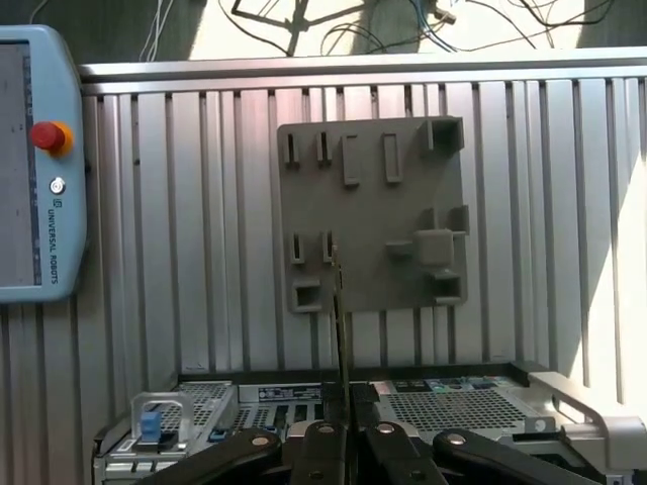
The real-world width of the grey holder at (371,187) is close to 201 mm.
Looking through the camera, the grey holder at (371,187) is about 456 mm away.
